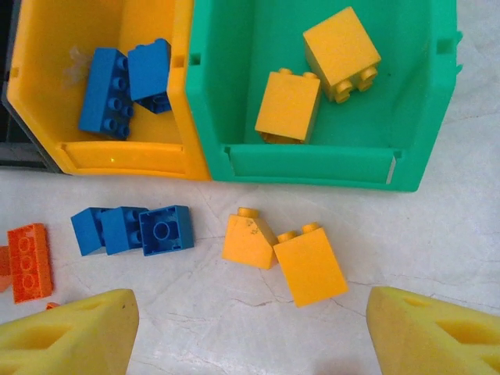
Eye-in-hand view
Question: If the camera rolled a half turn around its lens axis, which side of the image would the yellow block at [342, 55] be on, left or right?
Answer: left

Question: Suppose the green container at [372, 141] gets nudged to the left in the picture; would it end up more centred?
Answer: yes

